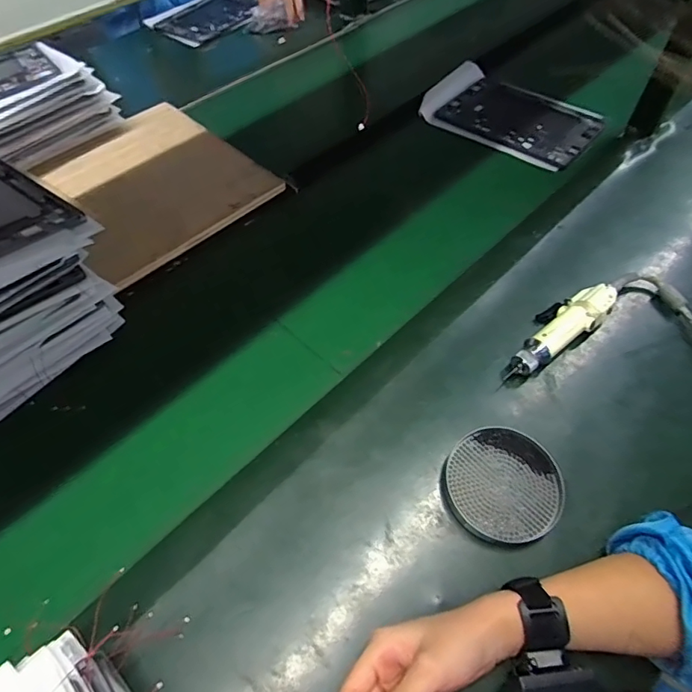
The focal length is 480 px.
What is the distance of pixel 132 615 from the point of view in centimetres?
41.3

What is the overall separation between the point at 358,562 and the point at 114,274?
0.464m

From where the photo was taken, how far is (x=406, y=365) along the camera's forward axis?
565mm

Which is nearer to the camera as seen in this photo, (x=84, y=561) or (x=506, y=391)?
(x=84, y=561)

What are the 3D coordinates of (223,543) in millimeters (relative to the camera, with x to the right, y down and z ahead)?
(-114, 185, 450)

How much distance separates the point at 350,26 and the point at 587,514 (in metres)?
1.054

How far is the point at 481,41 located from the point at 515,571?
3.798 feet

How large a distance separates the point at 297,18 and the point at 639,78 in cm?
69.8

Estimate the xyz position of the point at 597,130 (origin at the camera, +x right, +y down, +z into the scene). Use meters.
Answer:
(0.424, -0.363, 0.809)

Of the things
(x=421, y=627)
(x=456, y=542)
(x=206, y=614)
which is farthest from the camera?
(x=456, y=542)

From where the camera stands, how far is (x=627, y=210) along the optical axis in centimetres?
71.4

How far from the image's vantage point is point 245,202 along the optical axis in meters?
0.725

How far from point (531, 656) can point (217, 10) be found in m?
1.321

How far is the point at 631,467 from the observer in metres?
0.510

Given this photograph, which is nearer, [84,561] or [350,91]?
[84,561]

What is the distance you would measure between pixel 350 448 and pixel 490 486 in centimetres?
14.7

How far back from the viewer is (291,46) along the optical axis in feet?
3.469

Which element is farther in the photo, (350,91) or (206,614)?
(350,91)

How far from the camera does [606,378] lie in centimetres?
57.0

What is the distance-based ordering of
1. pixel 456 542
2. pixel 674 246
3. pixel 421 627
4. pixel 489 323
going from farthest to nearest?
pixel 674 246 → pixel 489 323 → pixel 456 542 → pixel 421 627

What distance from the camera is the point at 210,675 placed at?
1.307 ft

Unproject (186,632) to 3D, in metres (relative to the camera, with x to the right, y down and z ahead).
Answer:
(-0.136, 0.245, 0.411)

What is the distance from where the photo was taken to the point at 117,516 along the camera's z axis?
51.0cm
